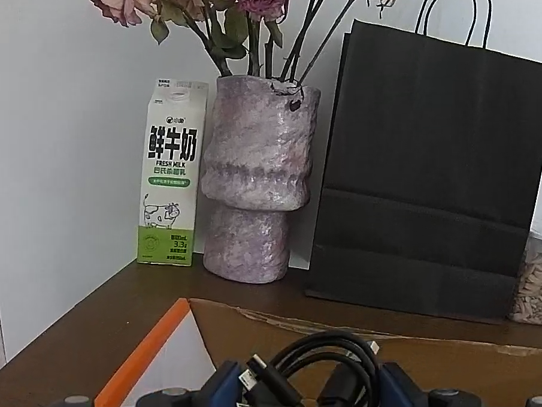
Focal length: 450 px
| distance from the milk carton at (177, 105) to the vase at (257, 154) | 12.4 centimeters. |
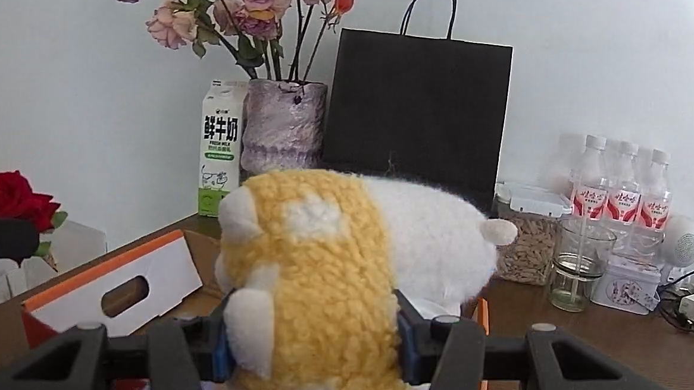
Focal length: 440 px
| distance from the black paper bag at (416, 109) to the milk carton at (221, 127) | 32.1 centimeters. |
